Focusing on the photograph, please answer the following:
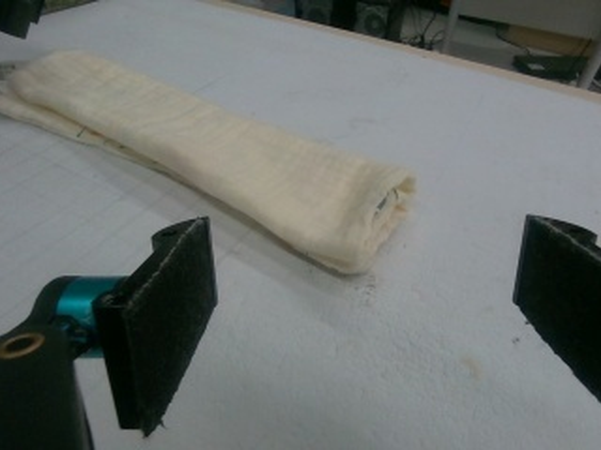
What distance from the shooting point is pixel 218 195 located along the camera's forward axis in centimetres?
22.0

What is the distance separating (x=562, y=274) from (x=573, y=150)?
0.843 feet

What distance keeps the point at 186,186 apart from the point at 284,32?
0.271 metres

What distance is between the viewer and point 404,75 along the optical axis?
370 mm

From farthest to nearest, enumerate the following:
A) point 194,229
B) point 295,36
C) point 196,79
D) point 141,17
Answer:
point 141,17, point 295,36, point 196,79, point 194,229

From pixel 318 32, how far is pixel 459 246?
0.324 m

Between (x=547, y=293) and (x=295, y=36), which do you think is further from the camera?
(x=295, y=36)

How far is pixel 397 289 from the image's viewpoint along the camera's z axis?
0.196m

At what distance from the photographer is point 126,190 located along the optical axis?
0.805 ft

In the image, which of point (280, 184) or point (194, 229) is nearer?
point (194, 229)

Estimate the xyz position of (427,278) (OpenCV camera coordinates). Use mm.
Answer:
(64, 27, 201)

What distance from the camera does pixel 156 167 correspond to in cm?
25.8

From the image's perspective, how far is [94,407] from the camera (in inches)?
6.16

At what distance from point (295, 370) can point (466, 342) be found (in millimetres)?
76

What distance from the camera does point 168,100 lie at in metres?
0.289

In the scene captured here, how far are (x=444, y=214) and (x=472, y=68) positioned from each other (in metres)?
0.229

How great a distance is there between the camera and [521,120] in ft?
1.035

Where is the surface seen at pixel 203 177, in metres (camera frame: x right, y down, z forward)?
(-0.052, -0.026, 0.222)

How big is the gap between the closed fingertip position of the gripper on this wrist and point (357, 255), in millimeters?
73

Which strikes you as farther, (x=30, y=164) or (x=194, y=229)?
(x=30, y=164)

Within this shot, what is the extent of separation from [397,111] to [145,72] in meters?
0.221

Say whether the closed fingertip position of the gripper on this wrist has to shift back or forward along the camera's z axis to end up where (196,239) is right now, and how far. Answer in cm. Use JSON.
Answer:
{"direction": "back", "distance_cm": 1.9}

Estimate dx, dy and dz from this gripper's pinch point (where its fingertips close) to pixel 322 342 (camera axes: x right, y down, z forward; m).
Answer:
(-0.005, 0.042, 0.064)

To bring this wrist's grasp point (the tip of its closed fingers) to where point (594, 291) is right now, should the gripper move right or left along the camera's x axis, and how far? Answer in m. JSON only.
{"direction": "right", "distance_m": 0.042}

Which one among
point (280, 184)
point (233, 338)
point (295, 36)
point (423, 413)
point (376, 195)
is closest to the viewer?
point (423, 413)

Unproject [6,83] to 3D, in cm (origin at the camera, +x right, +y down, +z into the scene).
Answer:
(-21.6, -10.4, 31.0)

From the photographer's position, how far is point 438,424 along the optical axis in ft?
0.496
